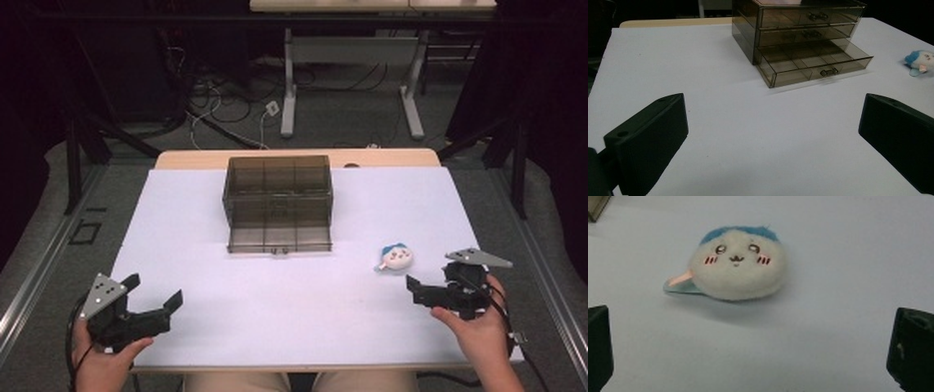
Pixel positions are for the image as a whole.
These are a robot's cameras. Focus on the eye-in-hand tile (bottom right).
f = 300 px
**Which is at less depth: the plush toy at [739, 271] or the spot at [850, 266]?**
The plush toy at [739, 271].

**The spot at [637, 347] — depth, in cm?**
18.3cm.

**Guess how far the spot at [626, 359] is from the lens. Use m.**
0.178m.

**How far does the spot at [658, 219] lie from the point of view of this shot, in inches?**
9.6in.

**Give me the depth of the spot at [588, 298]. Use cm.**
20.1cm.

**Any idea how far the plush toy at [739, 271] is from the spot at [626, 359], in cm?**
9.1cm.

